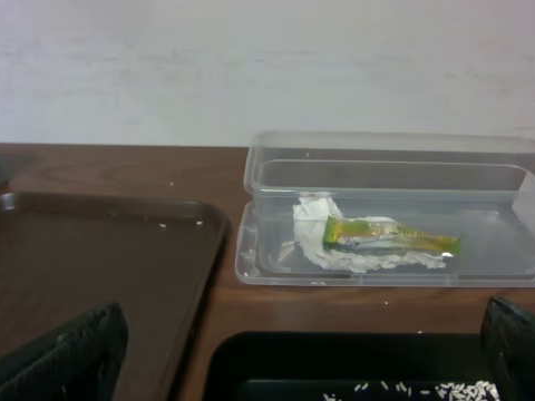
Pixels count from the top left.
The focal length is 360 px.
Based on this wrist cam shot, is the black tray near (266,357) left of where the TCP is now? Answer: Yes.
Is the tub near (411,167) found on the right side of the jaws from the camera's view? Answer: Yes.
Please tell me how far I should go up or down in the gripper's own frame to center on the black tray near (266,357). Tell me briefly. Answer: Go 5.1 inches down.
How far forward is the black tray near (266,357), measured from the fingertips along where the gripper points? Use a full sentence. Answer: Counting only the direction the gripper points, the black tray near (266,357) is ahead of the jaw tips by 4.2 inches.
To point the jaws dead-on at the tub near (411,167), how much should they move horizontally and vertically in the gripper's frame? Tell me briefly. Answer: Go 5.2 inches right and 2.7 inches down.
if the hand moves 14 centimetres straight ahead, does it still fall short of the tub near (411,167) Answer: Yes.
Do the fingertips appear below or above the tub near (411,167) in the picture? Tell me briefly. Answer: The fingertips appear below the tub near (411,167) in the picture.
